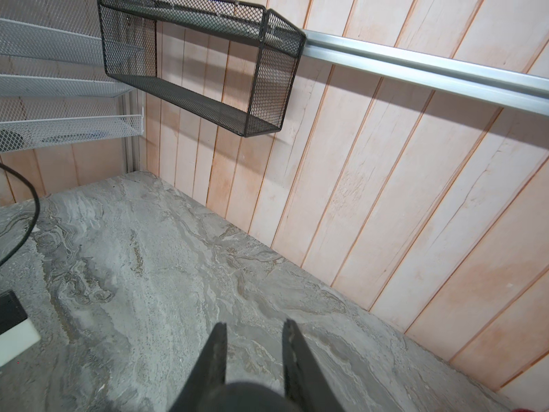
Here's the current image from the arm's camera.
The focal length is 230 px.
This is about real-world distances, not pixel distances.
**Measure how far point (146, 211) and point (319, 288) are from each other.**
0.422 m.

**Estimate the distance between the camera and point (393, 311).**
0.450 m.

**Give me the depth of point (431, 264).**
0.398 m.

